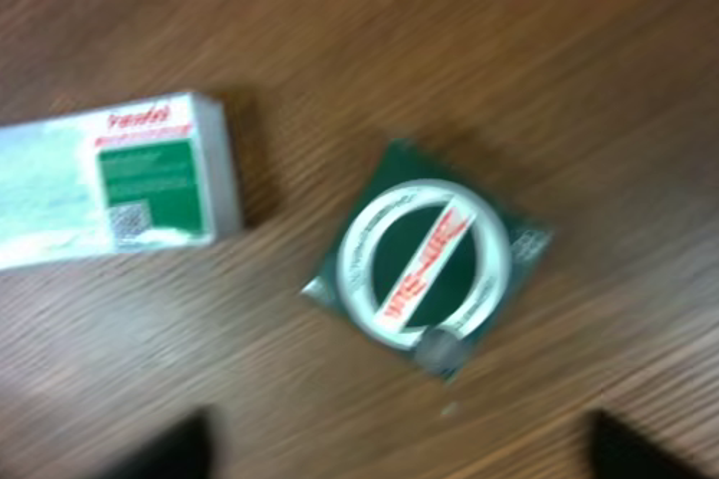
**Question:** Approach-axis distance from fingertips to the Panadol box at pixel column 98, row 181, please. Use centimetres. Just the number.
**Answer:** 8.5

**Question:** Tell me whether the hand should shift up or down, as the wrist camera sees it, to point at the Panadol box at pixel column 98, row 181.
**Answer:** up

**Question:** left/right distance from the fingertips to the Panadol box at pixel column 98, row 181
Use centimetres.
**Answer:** 11.0 left

